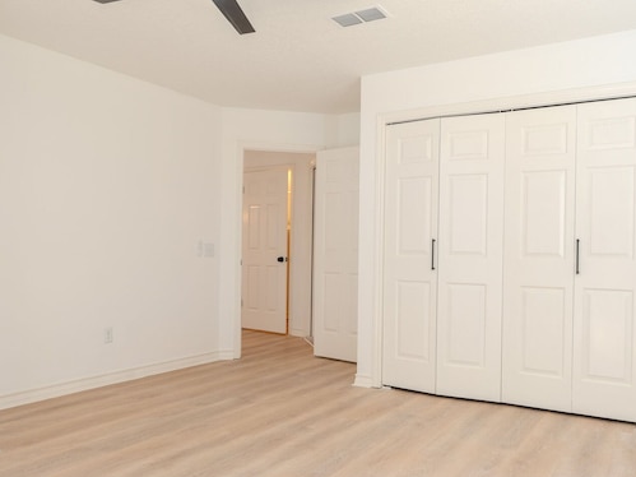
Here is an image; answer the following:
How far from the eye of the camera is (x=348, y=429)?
333 centimetres

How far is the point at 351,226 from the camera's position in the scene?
548 centimetres

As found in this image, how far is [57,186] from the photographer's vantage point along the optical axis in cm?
412

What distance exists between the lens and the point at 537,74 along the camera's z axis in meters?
3.78

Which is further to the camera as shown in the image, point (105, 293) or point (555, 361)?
point (105, 293)

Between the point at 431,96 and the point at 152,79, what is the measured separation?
229 centimetres

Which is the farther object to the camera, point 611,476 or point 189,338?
point 189,338

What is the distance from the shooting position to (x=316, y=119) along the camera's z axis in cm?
579

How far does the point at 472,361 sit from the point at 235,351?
97.4 inches

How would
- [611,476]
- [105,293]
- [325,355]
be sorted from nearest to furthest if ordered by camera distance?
[611,476] → [105,293] → [325,355]

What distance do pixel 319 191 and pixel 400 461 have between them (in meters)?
3.29

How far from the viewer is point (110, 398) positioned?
4.02 meters

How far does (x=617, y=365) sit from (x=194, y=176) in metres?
3.77

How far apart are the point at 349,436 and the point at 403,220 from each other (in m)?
1.77

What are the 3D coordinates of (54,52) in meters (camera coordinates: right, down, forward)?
(-1.88, -1.32, 4.08)

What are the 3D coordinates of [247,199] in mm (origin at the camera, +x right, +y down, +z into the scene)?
(-916, -507, 7392)

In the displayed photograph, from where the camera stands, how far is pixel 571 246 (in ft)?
12.0

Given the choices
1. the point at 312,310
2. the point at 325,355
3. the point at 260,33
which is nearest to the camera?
the point at 260,33

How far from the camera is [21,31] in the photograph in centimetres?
371

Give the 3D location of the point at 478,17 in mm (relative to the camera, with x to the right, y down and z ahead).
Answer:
(947, -1302, 3329)

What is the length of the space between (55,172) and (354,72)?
2.36 meters

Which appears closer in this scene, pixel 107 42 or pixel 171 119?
pixel 107 42

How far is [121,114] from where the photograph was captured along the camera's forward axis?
4.59 m
